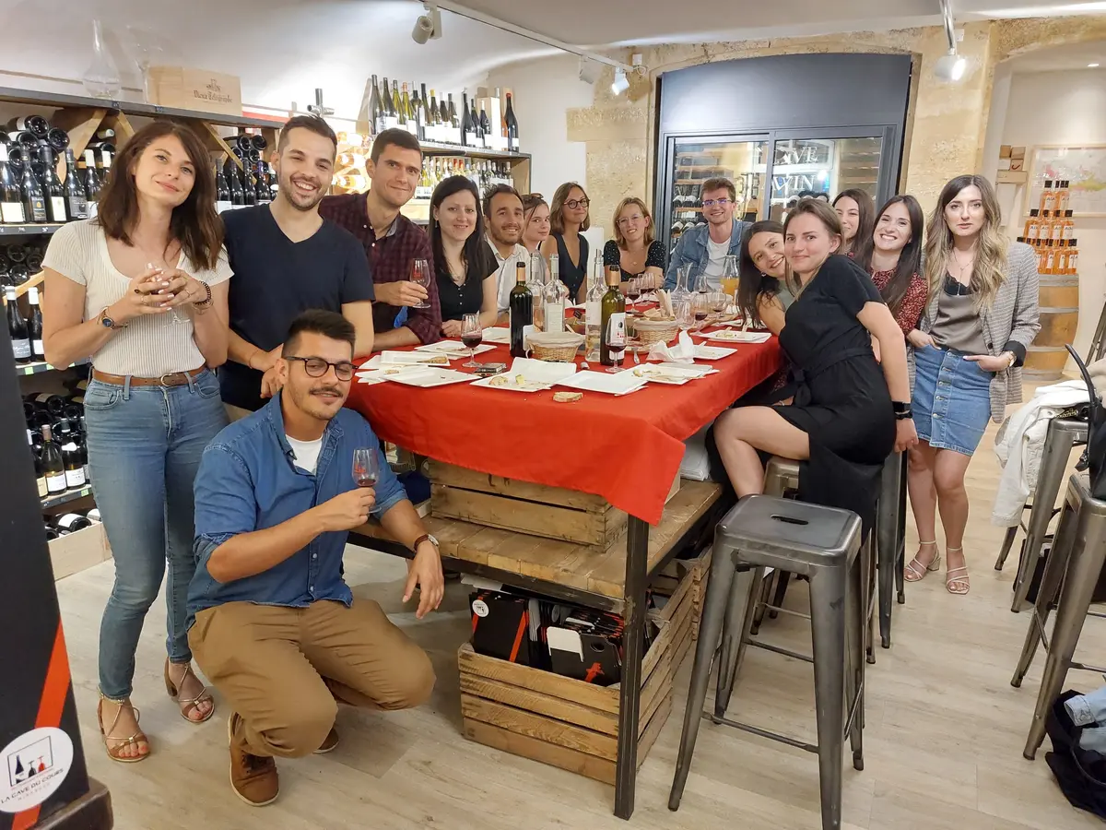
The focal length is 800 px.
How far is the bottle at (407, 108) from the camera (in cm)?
492.2
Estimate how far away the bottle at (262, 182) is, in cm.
431.7
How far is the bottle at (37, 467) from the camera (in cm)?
323.1
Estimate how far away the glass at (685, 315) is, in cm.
289.7
